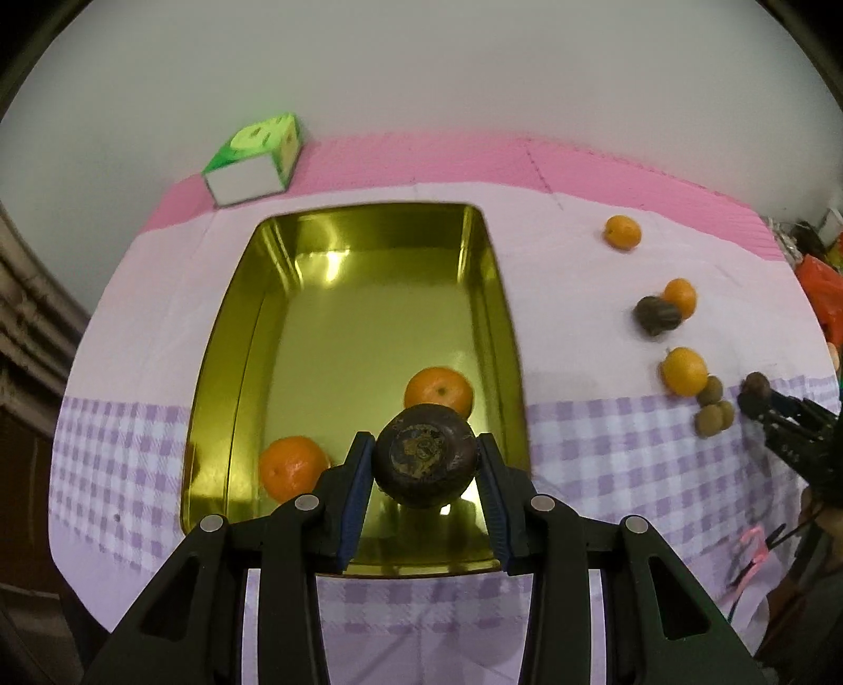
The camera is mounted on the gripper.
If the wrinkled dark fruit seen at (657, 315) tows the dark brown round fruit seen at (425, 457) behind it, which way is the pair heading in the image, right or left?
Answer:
right
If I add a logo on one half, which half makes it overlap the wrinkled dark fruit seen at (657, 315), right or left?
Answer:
right
